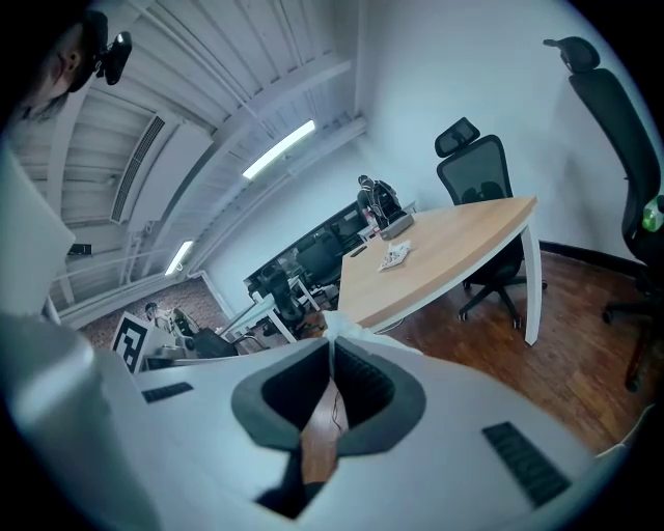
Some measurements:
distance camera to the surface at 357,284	65.3cm
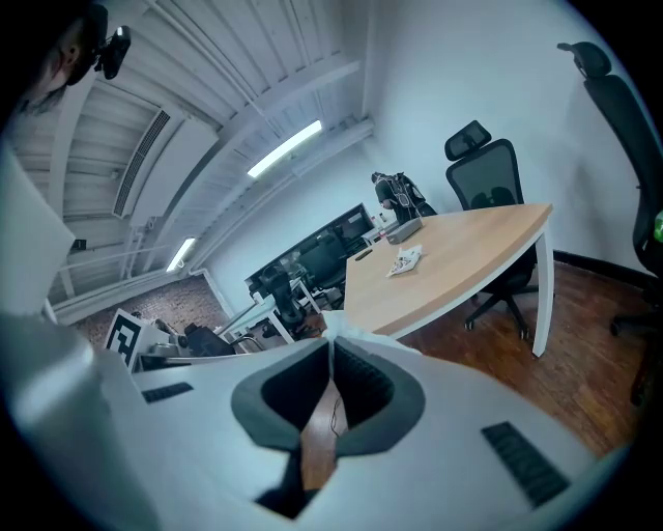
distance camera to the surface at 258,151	228.4cm
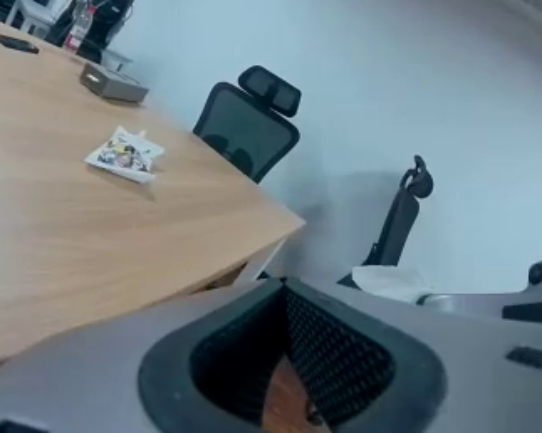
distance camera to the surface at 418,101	133.0cm
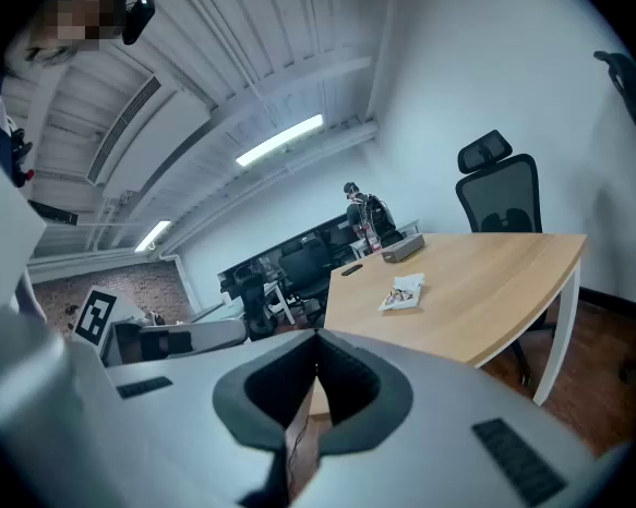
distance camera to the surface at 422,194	204.0cm
